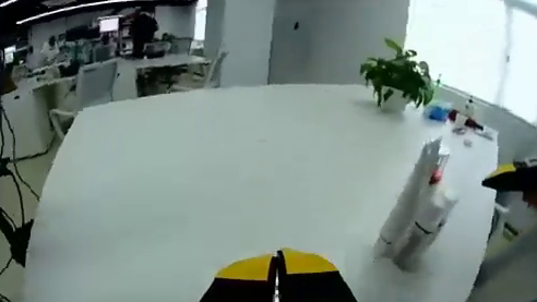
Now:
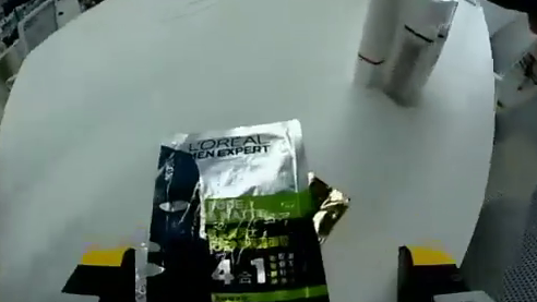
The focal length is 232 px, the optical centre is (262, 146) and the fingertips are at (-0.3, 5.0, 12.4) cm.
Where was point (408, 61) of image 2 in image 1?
[412, 244]
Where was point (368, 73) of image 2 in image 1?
[383, 247]
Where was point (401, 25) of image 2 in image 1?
[413, 220]
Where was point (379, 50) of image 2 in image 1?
[394, 235]
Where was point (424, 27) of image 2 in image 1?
[427, 223]
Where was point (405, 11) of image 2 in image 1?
[418, 210]
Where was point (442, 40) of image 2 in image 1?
[441, 227]
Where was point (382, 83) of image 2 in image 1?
[392, 254]
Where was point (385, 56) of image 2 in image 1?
[398, 238]
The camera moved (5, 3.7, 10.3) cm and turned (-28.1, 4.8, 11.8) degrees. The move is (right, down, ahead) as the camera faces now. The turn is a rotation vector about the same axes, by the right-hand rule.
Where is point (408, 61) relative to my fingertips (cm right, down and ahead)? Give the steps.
Same point in image 1: (412, 244)
Lens distortion: too large to triangulate
Depth by eye ≈ 17.0 cm
Right of the camera ≈ 13.3 cm
Down from the camera ≈ -7.7 cm
From the fingertips = (right, down, depth) - fingertips = (13.3, -7.7, 17.0) - (-0.3, 5.0, 12.4) = (13.6, -12.7, 4.6) cm
Between the fingers? no
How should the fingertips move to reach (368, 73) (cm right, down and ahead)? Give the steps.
Same point in image 1: (383, 247)
Lens distortion: too large to triangulate
Depth by eye ≈ 21.1 cm
Right of the camera ≈ 10.8 cm
Down from the camera ≈ -7.4 cm
From the fingertips = (right, down, depth) - fingertips = (10.8, -7.4, 21.1) - (-0.3, 5.0, 12.4) = (11.1, -12.4, 8.7) cm
Between the fingers? no
